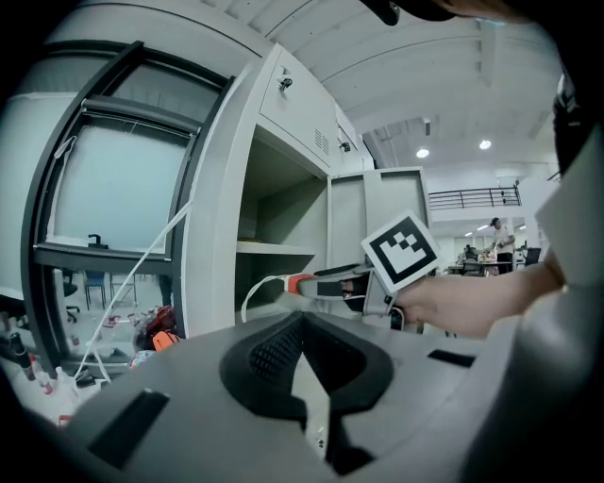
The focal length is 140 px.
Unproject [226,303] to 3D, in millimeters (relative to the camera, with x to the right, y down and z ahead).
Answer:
(-101, 83, 169)

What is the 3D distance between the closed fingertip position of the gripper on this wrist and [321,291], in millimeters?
81

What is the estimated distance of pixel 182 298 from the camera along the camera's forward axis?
579 mm

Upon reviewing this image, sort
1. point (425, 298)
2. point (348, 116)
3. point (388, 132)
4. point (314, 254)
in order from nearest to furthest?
point (425, 298), point (314, 254), point (348, 116), point (388, 132)

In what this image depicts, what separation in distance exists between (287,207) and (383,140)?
5514 mm

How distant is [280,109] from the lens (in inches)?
9.90

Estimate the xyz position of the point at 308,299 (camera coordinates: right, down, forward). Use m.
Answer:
(0.020, 0.180, 0.423)

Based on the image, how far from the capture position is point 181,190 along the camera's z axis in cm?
62.1

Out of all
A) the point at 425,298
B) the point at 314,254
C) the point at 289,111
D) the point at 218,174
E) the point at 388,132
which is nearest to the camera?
the point at 425,298

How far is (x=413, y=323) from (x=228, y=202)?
0.291 metres

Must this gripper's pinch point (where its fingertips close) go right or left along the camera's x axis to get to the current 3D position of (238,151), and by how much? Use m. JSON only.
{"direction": "left", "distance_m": 0.105}

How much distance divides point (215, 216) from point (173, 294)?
767 millimetres

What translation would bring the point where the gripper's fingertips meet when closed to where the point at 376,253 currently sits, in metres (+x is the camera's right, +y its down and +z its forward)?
(0.071, -0.041, 0.030)

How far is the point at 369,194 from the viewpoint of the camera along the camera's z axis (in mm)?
333

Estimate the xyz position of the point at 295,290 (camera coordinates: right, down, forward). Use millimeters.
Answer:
(-9, 79, 225)

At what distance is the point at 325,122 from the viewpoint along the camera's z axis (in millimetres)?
397

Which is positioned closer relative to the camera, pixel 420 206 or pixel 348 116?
pixel 420 206

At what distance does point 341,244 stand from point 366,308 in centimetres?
23.4

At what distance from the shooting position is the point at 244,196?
0.617 m

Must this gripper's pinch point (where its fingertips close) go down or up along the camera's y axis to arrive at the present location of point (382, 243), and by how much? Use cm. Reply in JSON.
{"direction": "up", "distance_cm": 5.1}

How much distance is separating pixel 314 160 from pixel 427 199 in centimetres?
29.7

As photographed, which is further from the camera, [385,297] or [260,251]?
[260,251]

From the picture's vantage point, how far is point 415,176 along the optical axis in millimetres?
289

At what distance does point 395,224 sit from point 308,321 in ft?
0.412

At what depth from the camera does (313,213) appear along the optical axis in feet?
1.443

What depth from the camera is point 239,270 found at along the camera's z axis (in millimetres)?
597
